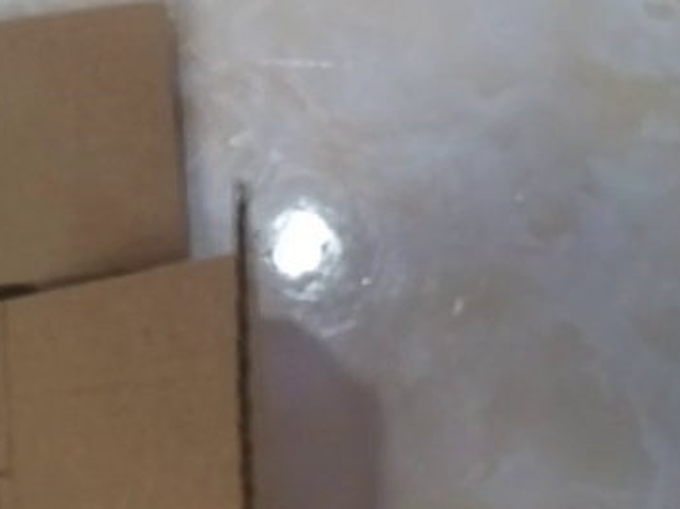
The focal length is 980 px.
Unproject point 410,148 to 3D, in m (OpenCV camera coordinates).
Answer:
(0.014, -0.021, 0.194)

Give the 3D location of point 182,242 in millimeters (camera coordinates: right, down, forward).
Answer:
(-31, -2, 190)

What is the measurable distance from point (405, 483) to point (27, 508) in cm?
7.3

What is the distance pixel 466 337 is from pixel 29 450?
0.088 m

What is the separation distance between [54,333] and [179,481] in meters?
0.039

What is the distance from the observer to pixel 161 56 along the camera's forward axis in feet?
0.647

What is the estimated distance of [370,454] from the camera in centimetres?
18.5

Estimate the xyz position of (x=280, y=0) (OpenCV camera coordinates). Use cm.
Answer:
(-1.2, -5.3, 20.2)

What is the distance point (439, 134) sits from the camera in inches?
7.65

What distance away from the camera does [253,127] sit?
0.647ft

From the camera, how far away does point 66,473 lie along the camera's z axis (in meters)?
0.180

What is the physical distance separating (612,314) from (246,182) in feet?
0.250

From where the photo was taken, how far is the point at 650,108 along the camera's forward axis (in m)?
0.192

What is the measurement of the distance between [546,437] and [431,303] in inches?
1.32

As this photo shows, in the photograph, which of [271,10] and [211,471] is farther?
[271,10]

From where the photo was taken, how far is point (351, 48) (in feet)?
0.652

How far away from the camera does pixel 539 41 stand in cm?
19.6

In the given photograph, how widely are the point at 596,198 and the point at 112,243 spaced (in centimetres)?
9.6

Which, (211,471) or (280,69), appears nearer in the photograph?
(211,471)

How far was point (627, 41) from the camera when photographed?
0.195m
